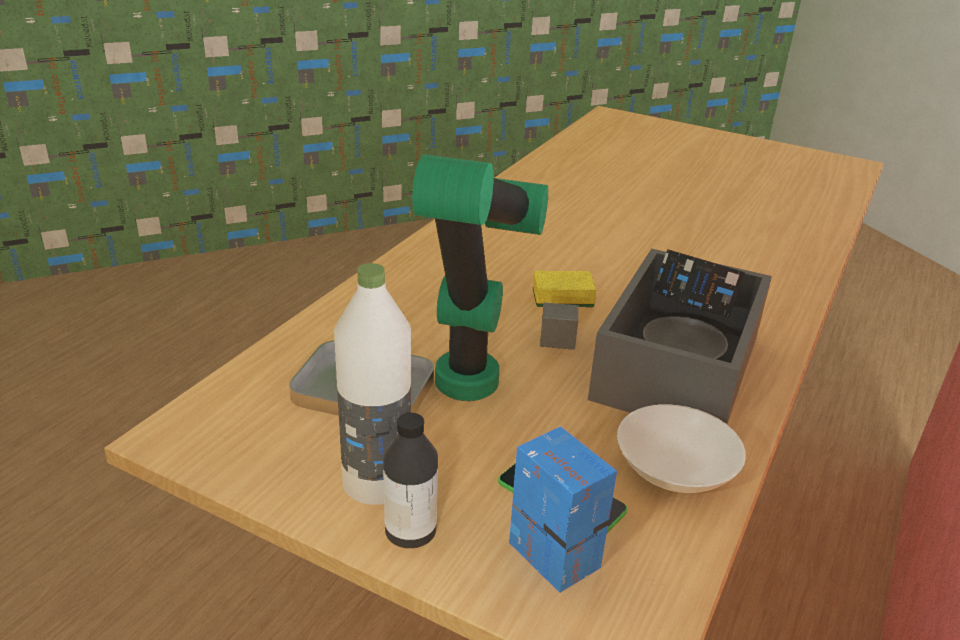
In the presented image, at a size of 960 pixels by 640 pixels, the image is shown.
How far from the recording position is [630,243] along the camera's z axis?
1.73 meters

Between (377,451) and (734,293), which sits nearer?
(377,451)

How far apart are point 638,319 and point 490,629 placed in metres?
0.66

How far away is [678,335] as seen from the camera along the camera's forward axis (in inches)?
55.62

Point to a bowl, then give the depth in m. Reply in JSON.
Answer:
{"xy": [687, 335], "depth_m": 1.411}

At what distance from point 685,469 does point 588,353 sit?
0.29m

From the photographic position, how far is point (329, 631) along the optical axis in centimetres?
195.6

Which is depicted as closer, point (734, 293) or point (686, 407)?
point (686, 407)

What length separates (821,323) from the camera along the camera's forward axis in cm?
149.6

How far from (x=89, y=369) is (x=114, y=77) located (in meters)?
1.04

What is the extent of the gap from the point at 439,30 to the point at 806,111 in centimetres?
193.6

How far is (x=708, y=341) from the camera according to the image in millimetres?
1391

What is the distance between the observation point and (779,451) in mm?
2569

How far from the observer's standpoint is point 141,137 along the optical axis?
3.16m

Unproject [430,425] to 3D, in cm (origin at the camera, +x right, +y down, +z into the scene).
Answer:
(-7.0, 14.9, 121.0)

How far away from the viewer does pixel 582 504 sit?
90.7 cm

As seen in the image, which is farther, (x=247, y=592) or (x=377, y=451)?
(x=247, y=592)

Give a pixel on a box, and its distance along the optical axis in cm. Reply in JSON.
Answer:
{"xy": [699, 282], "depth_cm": 128.7}

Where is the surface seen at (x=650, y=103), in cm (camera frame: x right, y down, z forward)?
(80.5, -102.3, 404.2)
